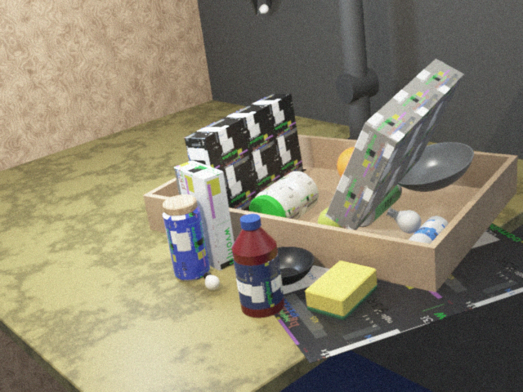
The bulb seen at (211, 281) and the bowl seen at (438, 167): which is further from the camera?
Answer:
The bowl.
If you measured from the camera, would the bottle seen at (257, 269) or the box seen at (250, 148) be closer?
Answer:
The bottle.
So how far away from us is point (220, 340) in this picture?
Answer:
1.01 m.
